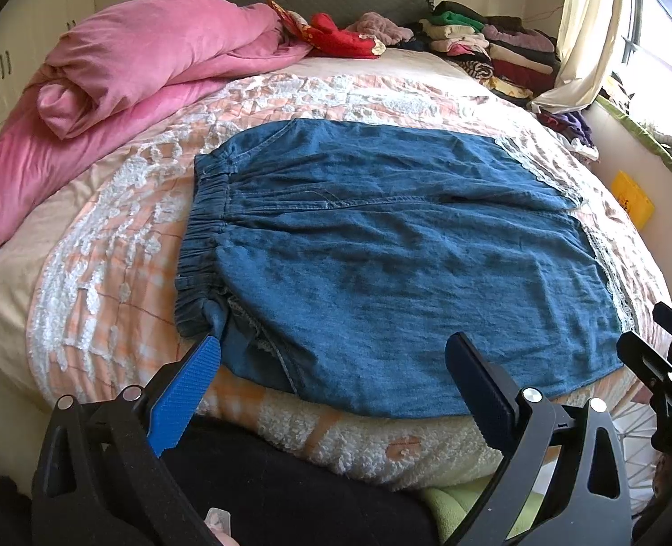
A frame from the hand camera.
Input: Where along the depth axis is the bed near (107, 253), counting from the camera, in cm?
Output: 20.6
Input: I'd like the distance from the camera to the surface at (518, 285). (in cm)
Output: 20.7
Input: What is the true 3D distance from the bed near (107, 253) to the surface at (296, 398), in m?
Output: 0.229
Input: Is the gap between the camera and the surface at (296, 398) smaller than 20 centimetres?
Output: Yes.
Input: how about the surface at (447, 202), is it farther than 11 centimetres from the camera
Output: Yes.
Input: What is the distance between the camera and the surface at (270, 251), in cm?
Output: 20.7
